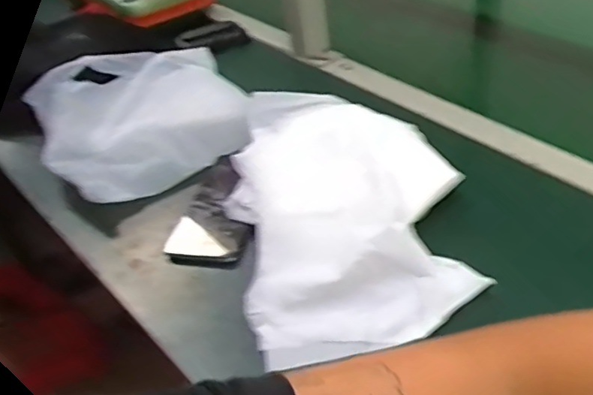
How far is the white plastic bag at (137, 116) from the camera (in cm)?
73.6
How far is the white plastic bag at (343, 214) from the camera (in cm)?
59.9
